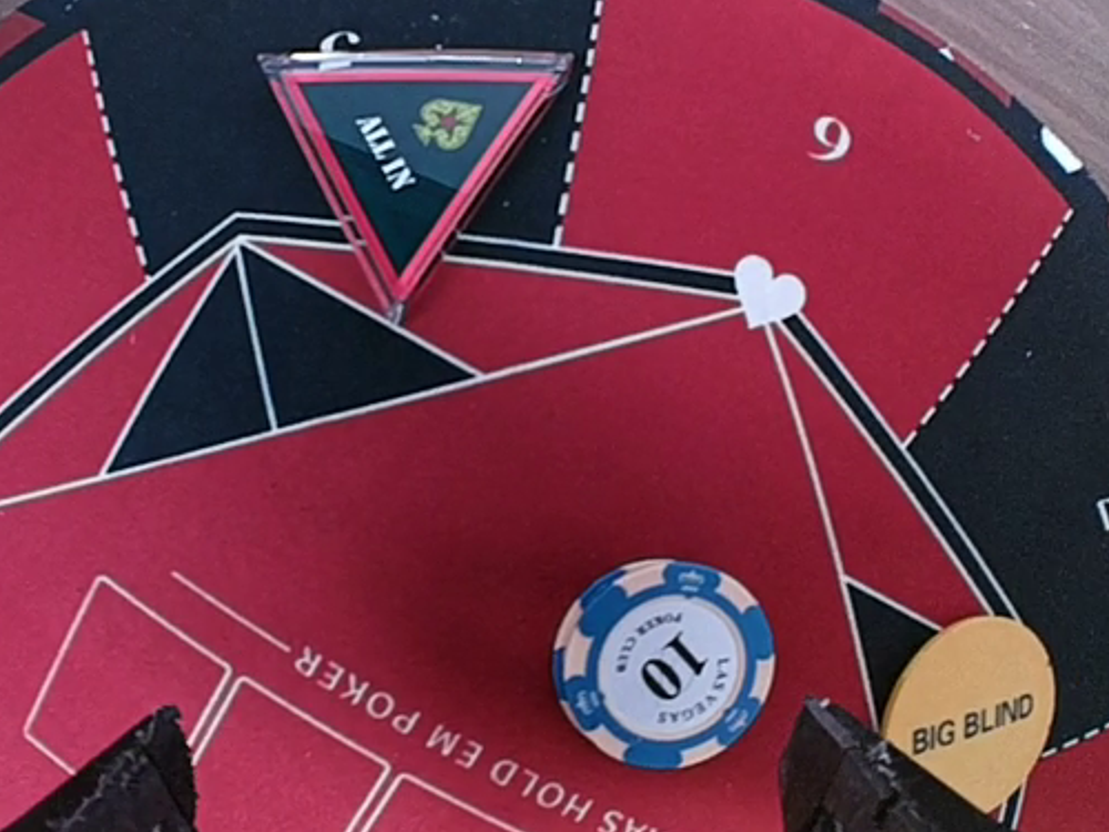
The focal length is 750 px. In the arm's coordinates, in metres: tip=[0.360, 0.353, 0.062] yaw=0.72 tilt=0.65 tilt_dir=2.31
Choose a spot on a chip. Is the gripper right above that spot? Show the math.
Chip: at (662, 664)
Where the gripper would land: (499, 696)
Offset right in the image ~ 0.029 m
Offset up in the image ~ 0.006 m
Image right, in the arm's axes = (cos(yaw), sin(yaw)) = (cos(0.72), sin(0.72)) = (0.752, 0.659)
Image up, in the arm's axes = (-sin(yaw), cos(yaw)) = (-0.659, 0.752)
Move = offset right * image right + offset up * image up = 0.029 * (0.752, 0.659) + 0.006 * (-0.659, 0.752) = (0.018, 0.024) m
New position = tip + move = (0.360, 0.353) + (0.018, 0.024) = (0.378, 0.377) m
Length of the move = sqrt(0.018**2 + 0.024**2) = 0.030 m
Lined up (within 0.02 m)? 0.030 >= 0.02, so no
